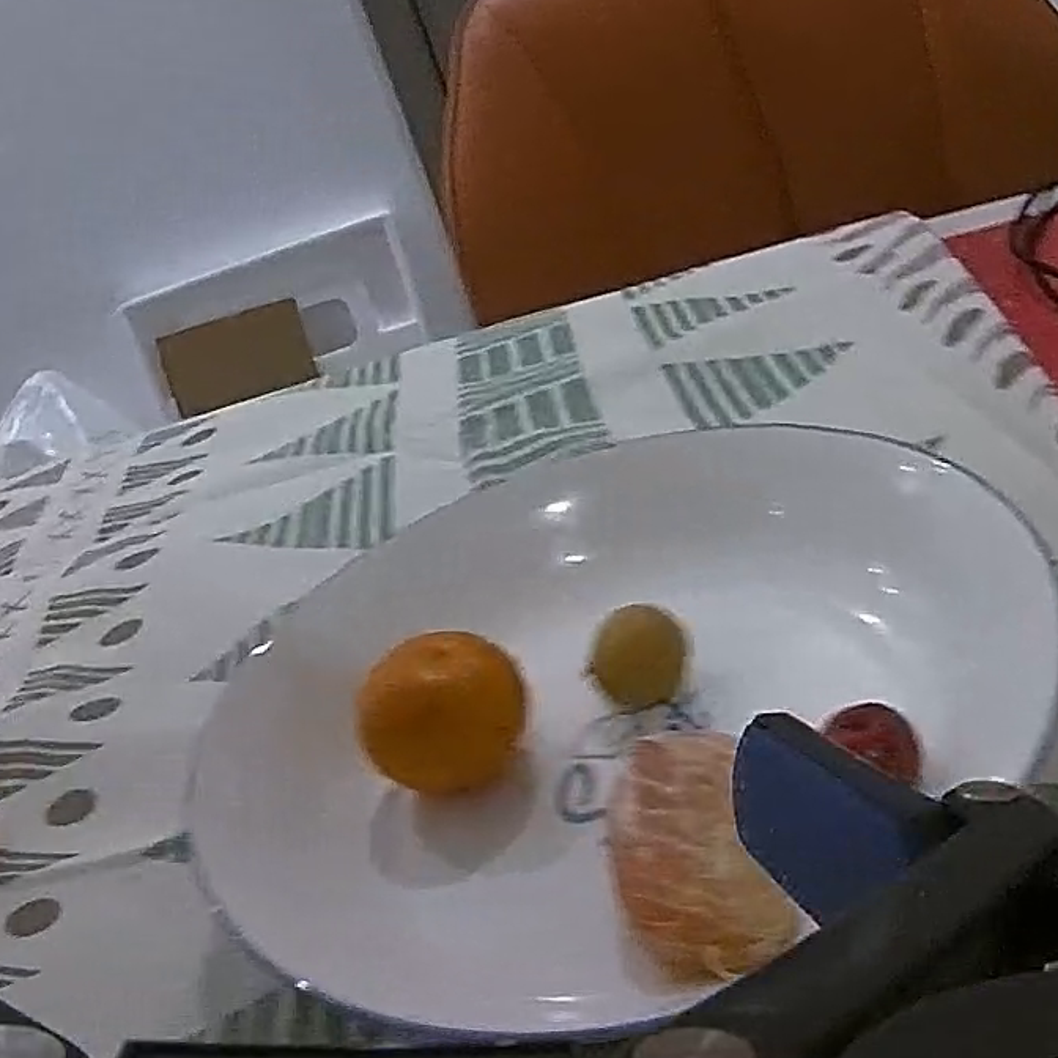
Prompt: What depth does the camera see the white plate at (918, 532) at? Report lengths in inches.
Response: 10.5 inches.

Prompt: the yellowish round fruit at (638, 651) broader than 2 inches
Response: No.

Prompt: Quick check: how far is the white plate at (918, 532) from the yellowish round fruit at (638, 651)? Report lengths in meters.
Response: roughly 0.076 meters

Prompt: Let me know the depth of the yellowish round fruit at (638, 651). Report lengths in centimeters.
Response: It's 28.3 centimeters away.

